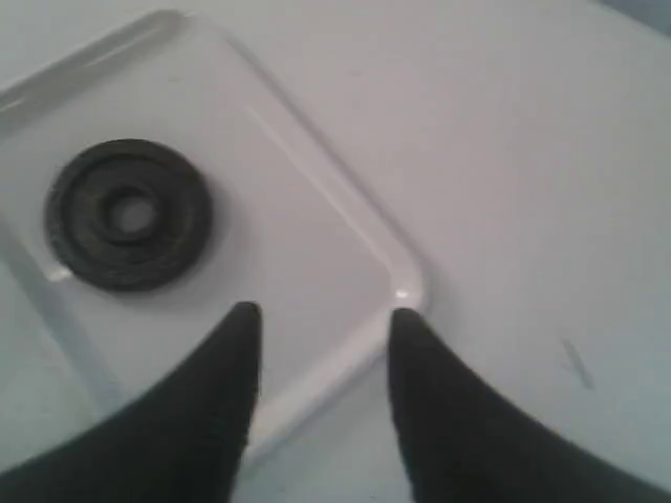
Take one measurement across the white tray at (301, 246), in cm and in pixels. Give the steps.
Actual span ≈ 21.0 cm
Edge pixels: (51, 335), (312, 134)
Span in the image = sqrt((312 - 51)^2 + (335 - 134)^2) = 329 px
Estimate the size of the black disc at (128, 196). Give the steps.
Actual span ≈ 9.3 cm
Edge pixels: (128, 139), (128, 290)
Span in the image = 290 - 139 = 151 px
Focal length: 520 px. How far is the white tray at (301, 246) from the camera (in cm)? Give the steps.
Distance = focal length * actual span / span in the image = 520 * 21.0 / 329 = 33.2 cm
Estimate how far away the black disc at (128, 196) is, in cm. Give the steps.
Distance = focal length * actual span / span in the image = 520 * 9.3 / 151 = 32.0 cm
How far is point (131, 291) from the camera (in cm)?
30.6
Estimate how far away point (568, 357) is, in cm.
31.4
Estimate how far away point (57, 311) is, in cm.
31.8
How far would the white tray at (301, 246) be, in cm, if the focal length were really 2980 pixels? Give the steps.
Distance = focal length * actual span / span in the image = 2980 * 21.0 / 329 = 190.2 cm
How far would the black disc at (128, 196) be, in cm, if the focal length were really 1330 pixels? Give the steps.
Distance = focal length * actual span / span in the image = 1330 * 9.3 / 151 = 81.9 cm
